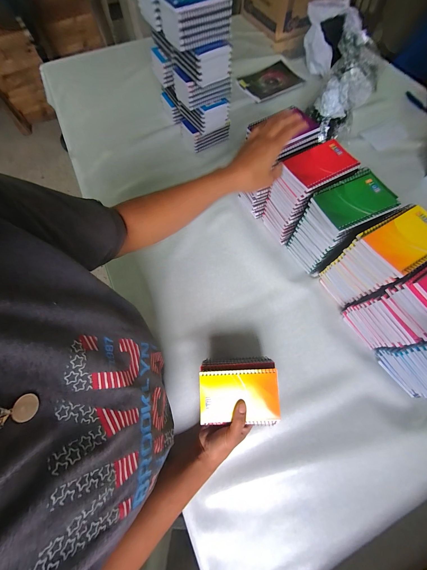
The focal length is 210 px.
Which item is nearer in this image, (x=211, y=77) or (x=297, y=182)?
(x=297, y=182)

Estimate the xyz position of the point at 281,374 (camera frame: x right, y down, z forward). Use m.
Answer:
(0.139, 0.183, 0.435)

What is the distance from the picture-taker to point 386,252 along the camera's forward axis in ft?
1.11

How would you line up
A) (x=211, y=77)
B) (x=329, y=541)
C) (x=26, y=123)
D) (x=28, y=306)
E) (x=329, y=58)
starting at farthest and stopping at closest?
(x=26, y=123) > (x=329, y=58) > (x=211, y=77) > (x=329, y=541) > (x=28, y=306)

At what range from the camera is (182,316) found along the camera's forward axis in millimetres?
475

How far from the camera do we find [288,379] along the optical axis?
43.0cm

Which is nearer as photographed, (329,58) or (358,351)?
(358,351)

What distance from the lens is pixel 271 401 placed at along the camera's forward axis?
0.35m

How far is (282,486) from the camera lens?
0.36 m

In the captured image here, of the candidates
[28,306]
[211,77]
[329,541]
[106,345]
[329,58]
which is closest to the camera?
[28,306]

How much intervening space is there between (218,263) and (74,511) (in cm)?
44.9

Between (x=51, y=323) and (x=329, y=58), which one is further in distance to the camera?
(x=329, y=58)

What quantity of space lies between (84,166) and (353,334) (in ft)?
2.88

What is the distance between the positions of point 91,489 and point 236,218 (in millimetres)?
561

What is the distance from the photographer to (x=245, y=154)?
33.2cm

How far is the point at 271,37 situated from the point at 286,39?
0.243 feet

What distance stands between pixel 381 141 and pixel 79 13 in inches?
85.98

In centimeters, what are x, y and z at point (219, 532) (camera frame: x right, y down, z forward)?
(0.9, 40.1, 34.4)

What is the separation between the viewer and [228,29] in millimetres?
481

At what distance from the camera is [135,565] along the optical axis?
26.9 centimetres

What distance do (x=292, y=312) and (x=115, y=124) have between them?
836 millimetres

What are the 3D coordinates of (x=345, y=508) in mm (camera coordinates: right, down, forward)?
(219, 371, 352)

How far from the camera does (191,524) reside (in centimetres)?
34.4
